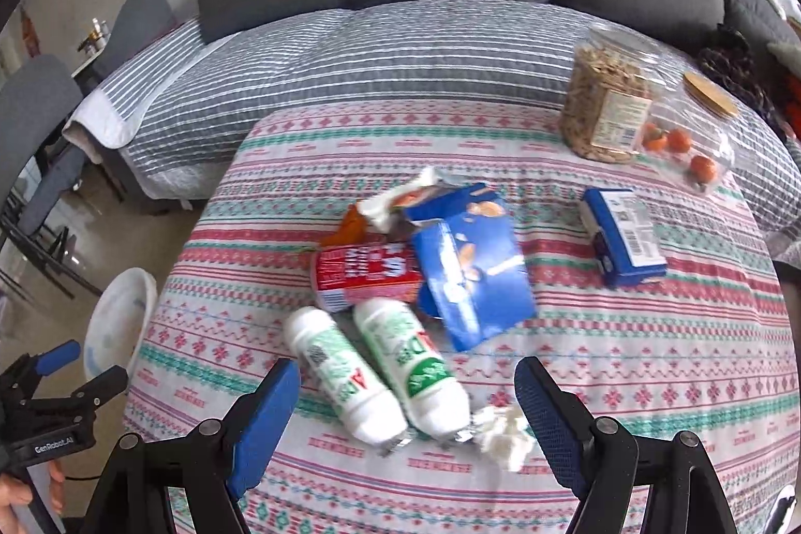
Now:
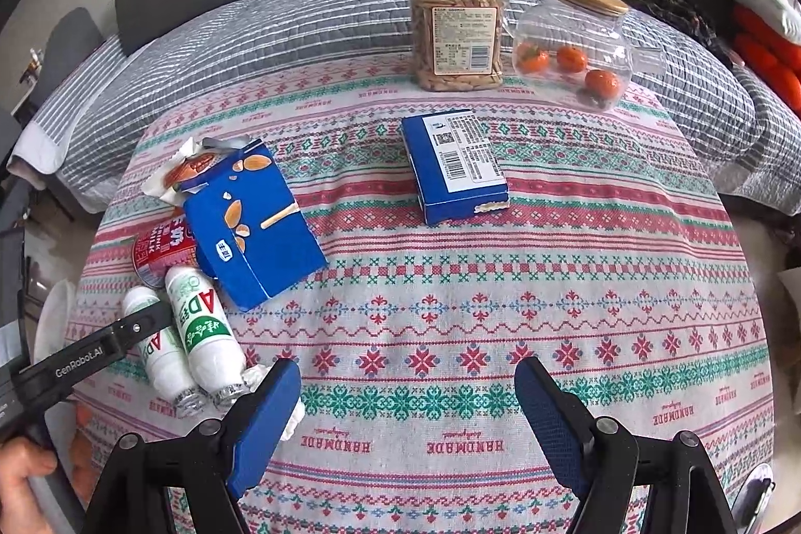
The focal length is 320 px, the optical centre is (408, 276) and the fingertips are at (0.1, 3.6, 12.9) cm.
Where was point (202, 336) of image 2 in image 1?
[434, 379]
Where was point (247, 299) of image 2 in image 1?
[466, 341]
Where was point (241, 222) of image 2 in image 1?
[472, 266]
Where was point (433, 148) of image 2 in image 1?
[616, 224]
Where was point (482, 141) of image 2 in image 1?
[647, 224]
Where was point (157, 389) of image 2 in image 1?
[361, 433]
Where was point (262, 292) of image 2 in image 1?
[481, 335]
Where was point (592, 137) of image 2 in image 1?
[700, 220]
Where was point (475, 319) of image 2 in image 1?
[644, 366]
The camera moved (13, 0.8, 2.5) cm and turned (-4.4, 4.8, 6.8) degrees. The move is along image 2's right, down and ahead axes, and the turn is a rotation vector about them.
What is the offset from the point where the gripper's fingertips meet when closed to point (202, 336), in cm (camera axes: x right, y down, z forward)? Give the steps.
Match in image 1: (434, 379)
Lens distortion: too large to triangulate
Estimated depth ≈ 15.9 cm
Right of the camera ≈ -12.2 cm
Down from the camera ≈ 3.5 cm
From the fingertips = (right, down, depth) − fingertips = (-12.2, 3.5, 15.9) − (0.1, 3.6, 12.9) = (-12.3, -0.1, 3.0) cm
Between the fingers? no
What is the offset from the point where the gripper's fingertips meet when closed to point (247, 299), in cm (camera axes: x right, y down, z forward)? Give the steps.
Match in image 1: (466, 341)
Lens distortion: too large to triangulate
Estimated depth ≈ 18.8 cm
Right of the camera ≈ -10.5 cm
Down from the camera ≈ 1.4 cm
From the fingertips = (right, down, depth) − fingertips = (-10.5, 1.4, 18.8) − (0.1, 3.6, 12.9) = (-10.6, -2.2, 5.9) cm
Between the fingers? no
